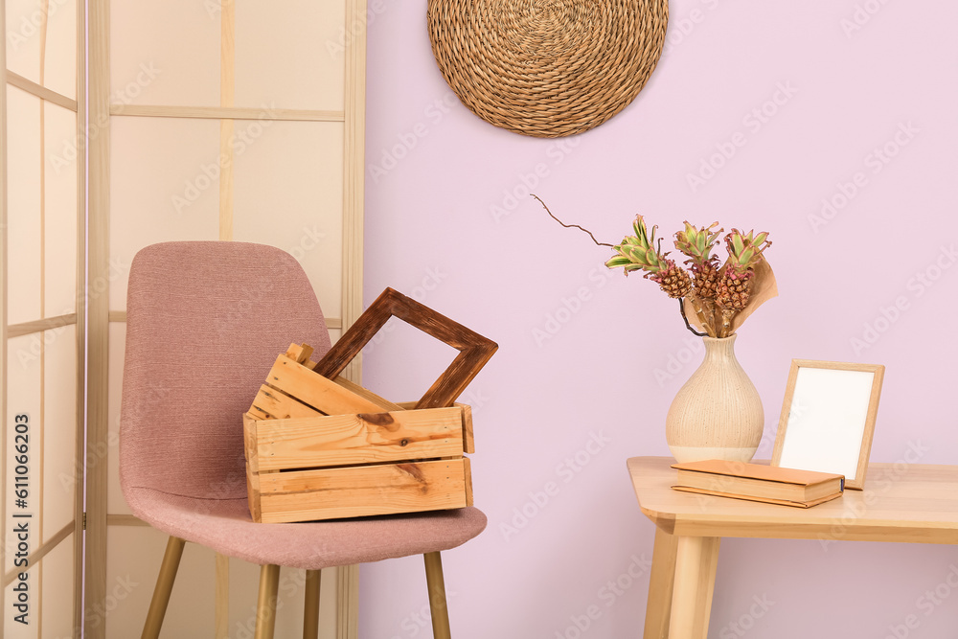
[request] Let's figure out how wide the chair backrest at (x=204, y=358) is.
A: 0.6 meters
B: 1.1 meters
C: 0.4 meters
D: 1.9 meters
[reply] C
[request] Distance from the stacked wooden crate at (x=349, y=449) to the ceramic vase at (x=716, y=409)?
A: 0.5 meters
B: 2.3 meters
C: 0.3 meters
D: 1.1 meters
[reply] A
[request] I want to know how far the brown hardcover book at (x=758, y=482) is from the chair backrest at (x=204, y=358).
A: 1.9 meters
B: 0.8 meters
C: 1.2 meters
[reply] B
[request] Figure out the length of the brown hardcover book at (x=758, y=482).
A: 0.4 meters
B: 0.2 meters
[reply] B
